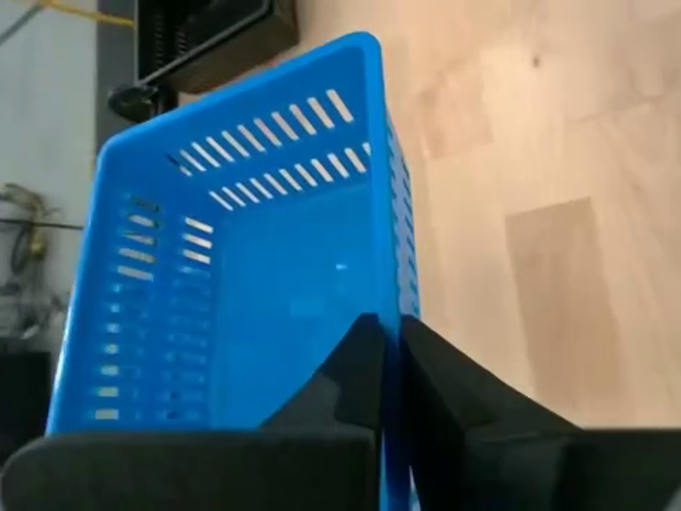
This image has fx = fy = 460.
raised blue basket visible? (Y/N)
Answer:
Y
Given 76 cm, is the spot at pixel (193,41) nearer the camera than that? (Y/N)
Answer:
Y
